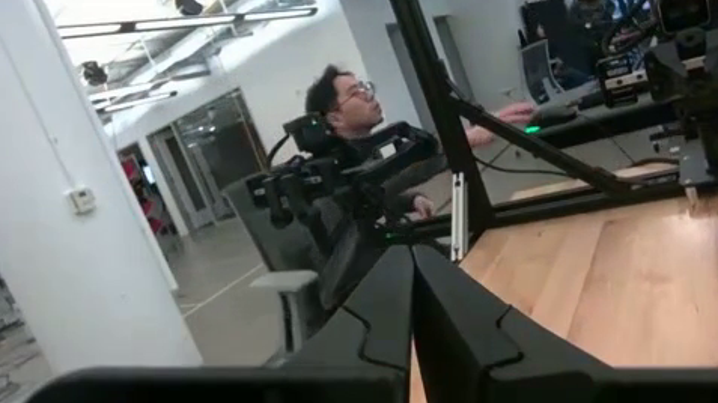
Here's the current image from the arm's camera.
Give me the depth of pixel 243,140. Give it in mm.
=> 5478mm.
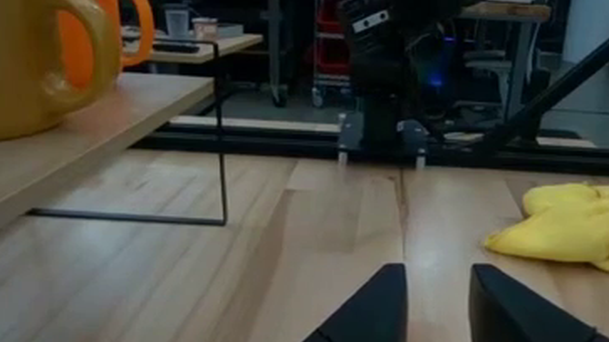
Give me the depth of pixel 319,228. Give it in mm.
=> 572mm.
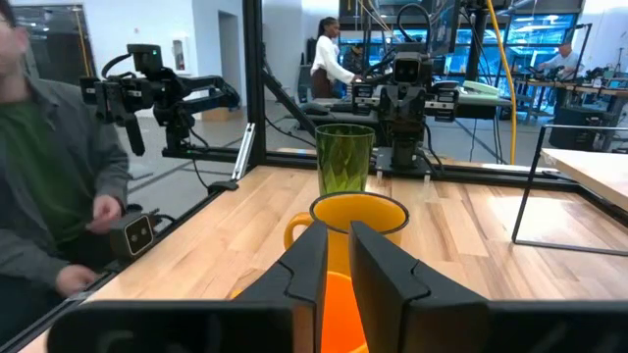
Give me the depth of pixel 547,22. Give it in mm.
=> 4558mm.
